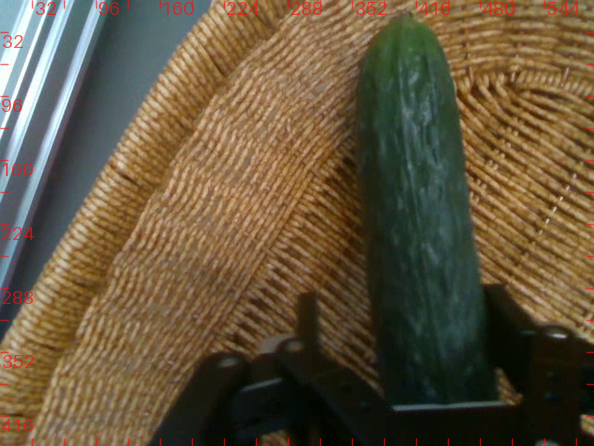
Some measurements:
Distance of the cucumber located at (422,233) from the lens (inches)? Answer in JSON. {"estimate_in": 7.4}
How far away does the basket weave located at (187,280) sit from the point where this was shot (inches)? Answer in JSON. {"estimate_in": 9.0}
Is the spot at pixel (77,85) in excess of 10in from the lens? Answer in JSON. {"estimate": true}
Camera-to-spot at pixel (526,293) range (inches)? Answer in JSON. {"estimate_in": 8.4}
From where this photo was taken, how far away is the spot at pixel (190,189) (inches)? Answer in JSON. {"estimate_in": 8.5}
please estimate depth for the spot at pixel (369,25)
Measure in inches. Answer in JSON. {"estimate_in": 8.5}
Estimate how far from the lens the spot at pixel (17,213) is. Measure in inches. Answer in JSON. {"estimate_in": 15.7}
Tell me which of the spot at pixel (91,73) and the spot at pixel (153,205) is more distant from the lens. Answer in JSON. {"estimate": "spot at pixel (91,73)"}
